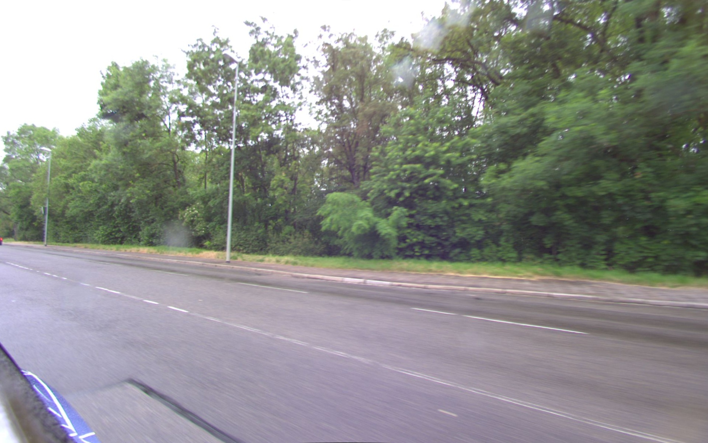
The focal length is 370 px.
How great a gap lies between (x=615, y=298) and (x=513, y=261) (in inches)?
234

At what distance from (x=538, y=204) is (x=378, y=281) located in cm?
714

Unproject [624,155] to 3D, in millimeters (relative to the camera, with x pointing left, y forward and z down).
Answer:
(-10304, 13726, -2331)

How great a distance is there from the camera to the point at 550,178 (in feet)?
43.3

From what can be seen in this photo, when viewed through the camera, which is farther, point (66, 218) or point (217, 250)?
point (66, 218)

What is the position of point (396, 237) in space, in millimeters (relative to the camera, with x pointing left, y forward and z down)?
(-2003, 15510, 725)

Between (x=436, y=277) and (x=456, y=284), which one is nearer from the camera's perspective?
(x=456, y=284)

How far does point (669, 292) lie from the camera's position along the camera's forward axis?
9.97 m

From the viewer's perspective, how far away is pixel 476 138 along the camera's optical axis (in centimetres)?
1533

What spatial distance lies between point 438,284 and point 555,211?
7.56 meters

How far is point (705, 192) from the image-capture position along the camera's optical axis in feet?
37.5

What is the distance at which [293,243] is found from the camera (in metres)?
24.4

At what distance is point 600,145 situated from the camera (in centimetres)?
1230

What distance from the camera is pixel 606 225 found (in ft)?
44.8

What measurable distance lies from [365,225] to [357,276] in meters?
2.60

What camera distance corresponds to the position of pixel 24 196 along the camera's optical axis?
53054 mm

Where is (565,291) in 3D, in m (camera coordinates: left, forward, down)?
(-5.92, 10.05, 1.90)

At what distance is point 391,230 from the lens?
15125 millimetres

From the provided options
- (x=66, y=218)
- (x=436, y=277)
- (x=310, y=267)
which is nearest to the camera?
(x=436, y=277)

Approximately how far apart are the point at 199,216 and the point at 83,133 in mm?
26646

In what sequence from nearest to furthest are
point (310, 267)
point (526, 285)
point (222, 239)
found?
point (526, 285) < point (310, 267) < point (222, 239)

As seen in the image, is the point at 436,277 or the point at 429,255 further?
the point at 429,255

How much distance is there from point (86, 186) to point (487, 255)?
36.1m
